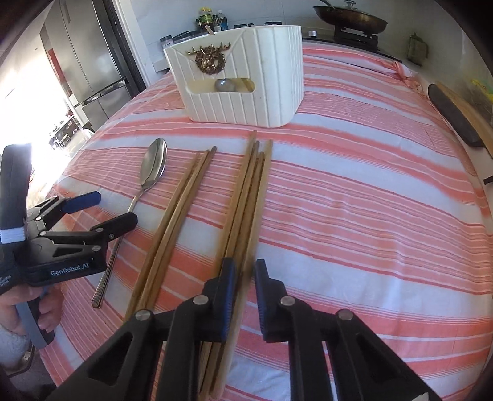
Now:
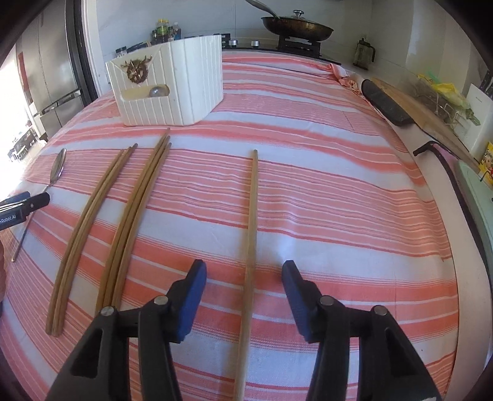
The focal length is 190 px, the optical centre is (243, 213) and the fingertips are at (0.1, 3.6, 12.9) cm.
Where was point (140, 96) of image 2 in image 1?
[213, 89]
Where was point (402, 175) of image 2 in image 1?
[475, 207]
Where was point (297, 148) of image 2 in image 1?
[394, 171]
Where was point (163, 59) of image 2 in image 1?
[246, 47]
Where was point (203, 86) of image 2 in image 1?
[292, 83]
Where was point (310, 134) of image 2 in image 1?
[402, 153]
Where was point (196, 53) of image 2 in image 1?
[287, 44]
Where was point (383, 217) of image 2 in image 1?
[461, 254]
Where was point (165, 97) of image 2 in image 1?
[247, 92]
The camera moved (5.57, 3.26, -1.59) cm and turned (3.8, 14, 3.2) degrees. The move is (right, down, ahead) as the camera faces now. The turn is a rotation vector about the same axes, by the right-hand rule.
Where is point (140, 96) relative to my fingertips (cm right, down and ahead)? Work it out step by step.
Same point in image 1: (213, 89)
Lens distortion: too large to triangulate
Estimated depth ≈ 20.1 cm
Right of the camera ≈ -14.6 cm
Down from the camera ≈ -16.5 cm
Offset = (right, down, depth) − fingertips = (-14.6, -16.5, 20.1) − (0.1, 3.6, 12.9) = (-14.7, -20.1, 7.2) cm
Would closing now pinch that exact spot? no
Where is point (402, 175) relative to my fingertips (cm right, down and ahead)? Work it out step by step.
Same point in image 1: (475, 207)
Lens distortion: large, but it has little effect on this depth
Corrected for the turn = (475, 207) rotated by (-3.8, -14, -3.2) degrees = (384, 210)
Disparity in y = 210 − 175 = 35 px
Pixels from centre = 210 − 213 = -3 px
Depth = (focal length × move down − pixels from centre × move ahead) / disparity = (190 × 3.26 − (-3) × (-1.59)) / 35 = (619.4 − 4.77) / 35 = 614.63 / 35 = 17.6 cm
Right of the camera ≈ 20.4 cm
Down from the camera ≈ -4.8 cm
Offset = (right, down, depth) − fingertips = (20.4, -4.8, 17.6) − (0.1, 3.6, 12.9) = (20.3, -8.4, 4.7) cm
Would closing now pinch that exact spot? no
